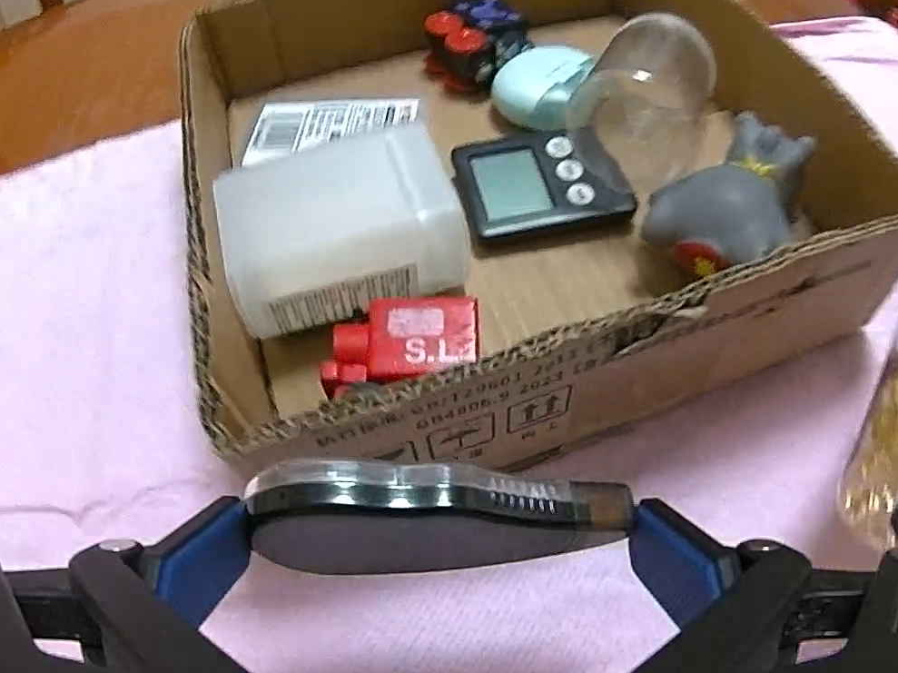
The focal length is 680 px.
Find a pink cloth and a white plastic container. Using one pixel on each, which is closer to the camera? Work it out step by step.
Pink cloth: at (24, 355), depth ≈ 27.6 cm
White plastic container: at (340, 227), depth ≈ 22.5 cm
Compare the depths: 22.5 < 27.6
Closer to the camera: white plastic container
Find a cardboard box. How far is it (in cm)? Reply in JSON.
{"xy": [631, 362], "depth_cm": 19.5}
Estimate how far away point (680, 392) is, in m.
0.228
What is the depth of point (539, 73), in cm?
30.3
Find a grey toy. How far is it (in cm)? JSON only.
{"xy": [732, 210], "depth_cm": 22.7}
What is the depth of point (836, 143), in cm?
23.7
